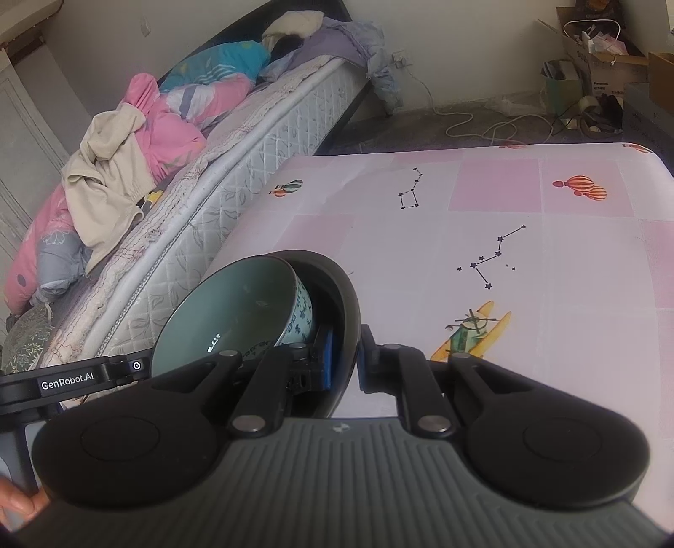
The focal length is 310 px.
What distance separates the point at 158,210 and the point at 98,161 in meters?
0.36

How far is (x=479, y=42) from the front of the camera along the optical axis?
1160mm

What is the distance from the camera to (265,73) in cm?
120.5

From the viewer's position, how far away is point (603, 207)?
0.22 m

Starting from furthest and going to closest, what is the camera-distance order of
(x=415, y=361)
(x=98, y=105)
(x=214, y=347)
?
1. (x=98, y=105)
2. (x=214, y=347)
3. (x=415, y=361)

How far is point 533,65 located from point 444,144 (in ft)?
2.21

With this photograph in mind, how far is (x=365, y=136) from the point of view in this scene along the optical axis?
1579 millimetres

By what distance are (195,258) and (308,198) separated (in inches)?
15.05

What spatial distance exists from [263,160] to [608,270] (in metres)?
0.84

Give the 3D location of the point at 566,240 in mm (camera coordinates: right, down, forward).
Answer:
(197, -15, 224)

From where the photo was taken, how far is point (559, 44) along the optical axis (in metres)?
0.96

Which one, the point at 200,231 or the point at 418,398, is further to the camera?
the point at 200,231

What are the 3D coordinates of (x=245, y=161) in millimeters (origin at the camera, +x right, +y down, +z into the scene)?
(-255, -256, 791)

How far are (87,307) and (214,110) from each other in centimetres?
82.6

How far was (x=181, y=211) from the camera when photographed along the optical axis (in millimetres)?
628

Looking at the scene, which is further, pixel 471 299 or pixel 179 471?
pixel 471 299

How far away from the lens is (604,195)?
22.9 cm

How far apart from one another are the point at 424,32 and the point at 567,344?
1.60 metres

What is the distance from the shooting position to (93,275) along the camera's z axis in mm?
565

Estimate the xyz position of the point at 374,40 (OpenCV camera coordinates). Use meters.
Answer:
(0.144, -0.943, 1.134)

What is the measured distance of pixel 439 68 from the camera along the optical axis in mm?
1350

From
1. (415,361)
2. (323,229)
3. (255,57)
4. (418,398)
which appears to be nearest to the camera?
(418,398)

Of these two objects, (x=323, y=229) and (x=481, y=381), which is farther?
(x=323, y=229)
